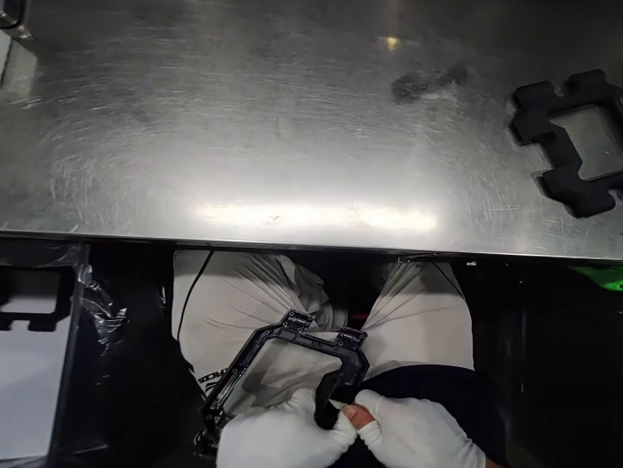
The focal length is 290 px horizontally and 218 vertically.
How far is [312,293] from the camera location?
0.569m

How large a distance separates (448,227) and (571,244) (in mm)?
136

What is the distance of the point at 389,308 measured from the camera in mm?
460

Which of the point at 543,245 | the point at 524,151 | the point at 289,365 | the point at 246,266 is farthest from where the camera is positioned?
the point at 246,266

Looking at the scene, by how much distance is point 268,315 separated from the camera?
407 millimetres

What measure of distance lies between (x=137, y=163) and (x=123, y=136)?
0.034m

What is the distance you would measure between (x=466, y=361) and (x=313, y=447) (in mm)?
276

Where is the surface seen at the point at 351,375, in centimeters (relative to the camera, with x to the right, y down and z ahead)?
(4.2, 21.0, 29.9)

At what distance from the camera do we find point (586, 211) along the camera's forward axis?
246 mm

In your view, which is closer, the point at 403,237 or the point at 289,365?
the point at 403,237

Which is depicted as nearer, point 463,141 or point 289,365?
point 463,141

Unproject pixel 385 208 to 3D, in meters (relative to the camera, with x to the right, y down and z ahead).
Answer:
(0.071, -0.032, 0.276)

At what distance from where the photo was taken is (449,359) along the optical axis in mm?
368

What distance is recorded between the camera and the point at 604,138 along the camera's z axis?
0.279 metres

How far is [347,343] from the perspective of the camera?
0.318 m

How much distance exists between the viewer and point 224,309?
395mm

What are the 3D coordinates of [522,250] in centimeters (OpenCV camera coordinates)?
(21.0, 1.9, 25.1)

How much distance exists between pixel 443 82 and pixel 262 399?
1.738 ft

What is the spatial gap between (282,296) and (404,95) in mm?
360

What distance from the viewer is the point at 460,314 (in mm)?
423

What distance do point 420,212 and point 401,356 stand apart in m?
0.282

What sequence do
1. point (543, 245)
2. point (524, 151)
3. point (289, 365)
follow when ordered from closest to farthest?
point (543, 245), point (524, 151), point (289, 365)
